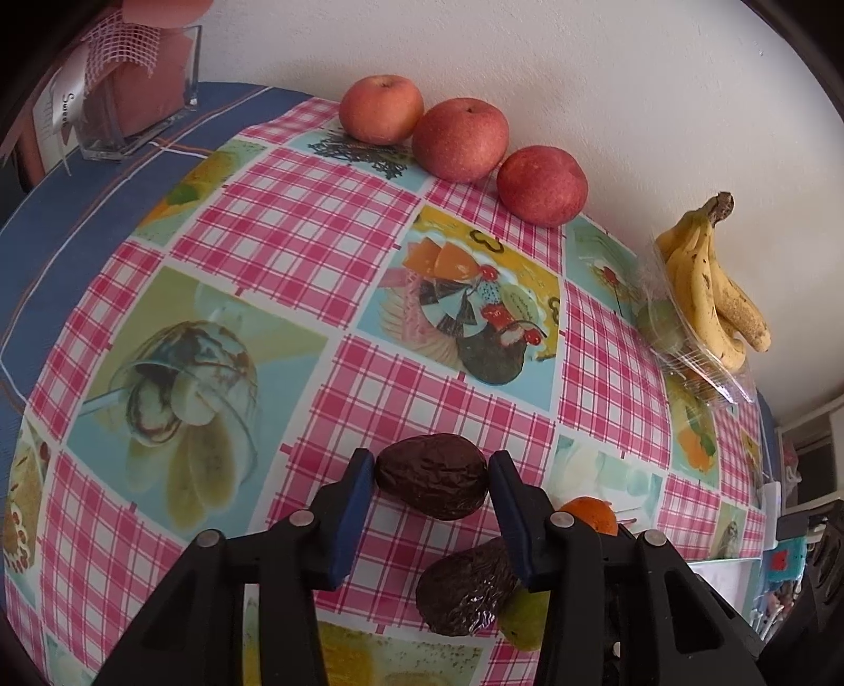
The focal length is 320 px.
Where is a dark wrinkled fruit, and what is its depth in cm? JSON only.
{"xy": [438, 473], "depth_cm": 10.9}
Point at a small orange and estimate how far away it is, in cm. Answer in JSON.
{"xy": [590, 511], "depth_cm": 12.7}
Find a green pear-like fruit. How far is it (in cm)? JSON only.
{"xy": [523, 615], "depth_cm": 9.8}
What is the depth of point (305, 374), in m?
0.13
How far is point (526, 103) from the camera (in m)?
0.21
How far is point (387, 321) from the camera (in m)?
0.15
